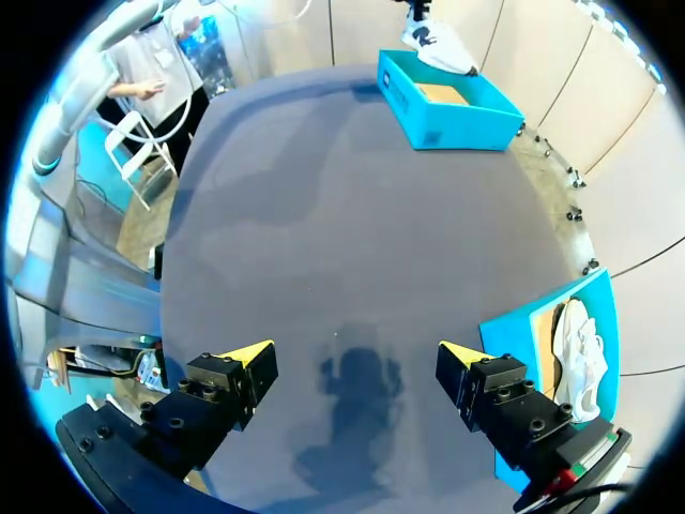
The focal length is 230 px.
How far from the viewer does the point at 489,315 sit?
1.176 ft

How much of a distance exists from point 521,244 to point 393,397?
16.18 inches

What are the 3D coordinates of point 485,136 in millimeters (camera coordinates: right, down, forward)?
(324, -321, 436)

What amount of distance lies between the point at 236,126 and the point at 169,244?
402 mm

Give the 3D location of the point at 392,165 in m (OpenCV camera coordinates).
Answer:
(0.077, -0.216, 0.459)

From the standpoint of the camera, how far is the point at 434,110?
361 mm

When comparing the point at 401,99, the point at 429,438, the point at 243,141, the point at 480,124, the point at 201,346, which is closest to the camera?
the point at 429,438

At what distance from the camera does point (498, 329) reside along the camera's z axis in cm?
29.3

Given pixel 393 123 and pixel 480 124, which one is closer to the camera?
pixel 480 124

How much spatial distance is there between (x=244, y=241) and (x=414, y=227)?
331mm

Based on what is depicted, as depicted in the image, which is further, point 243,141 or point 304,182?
point 243,141

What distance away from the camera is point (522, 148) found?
0.51 metres

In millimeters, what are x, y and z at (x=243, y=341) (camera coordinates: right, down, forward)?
(-201, 137, 346)

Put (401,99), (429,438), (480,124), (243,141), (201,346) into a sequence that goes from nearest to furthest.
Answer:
(429,438)
(201,346)
(480,124)
(401,99)
(243,141)

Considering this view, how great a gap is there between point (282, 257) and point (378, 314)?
0.648ft

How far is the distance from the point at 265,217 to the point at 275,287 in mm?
146

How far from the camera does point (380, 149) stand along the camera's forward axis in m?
0.47

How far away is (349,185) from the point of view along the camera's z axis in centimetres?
44.1

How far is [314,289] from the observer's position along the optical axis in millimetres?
376

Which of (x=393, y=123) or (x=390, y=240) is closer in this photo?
(x=390, y=240)

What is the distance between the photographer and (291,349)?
34.4 centimetres

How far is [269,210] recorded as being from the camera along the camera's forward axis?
0.42 metres

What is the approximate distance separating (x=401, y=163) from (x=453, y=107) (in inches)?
6.95
